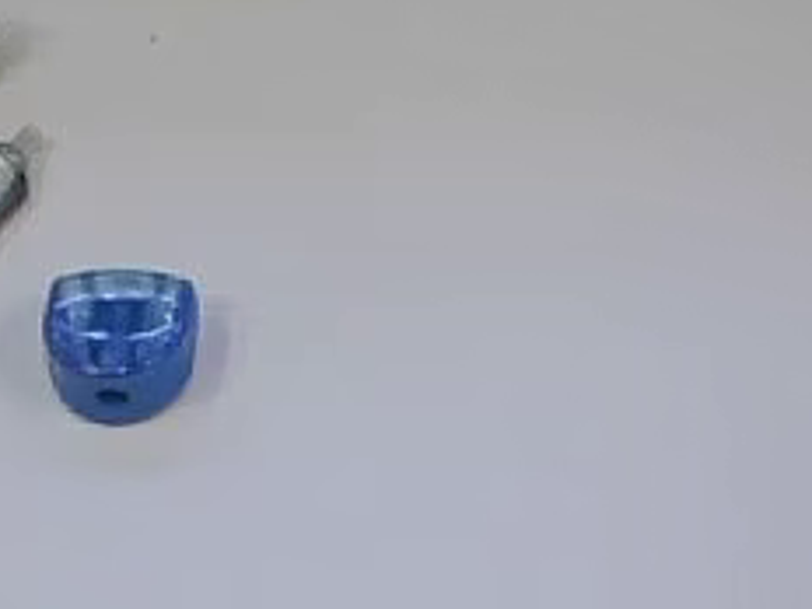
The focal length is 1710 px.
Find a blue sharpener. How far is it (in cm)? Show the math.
Pixel: (120, 330)
Endpoints: (47, 346), (194, 346)
Apparent size = 194 - 47 = 147 px
Actual size: about 3.5 cm
Distance from the camera = focal length * actual size / apparent size = 1710 * 3.5 / 147 = 40.7 cm
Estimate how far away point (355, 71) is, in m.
0.508
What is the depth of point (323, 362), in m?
0.437
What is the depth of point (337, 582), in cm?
39.4
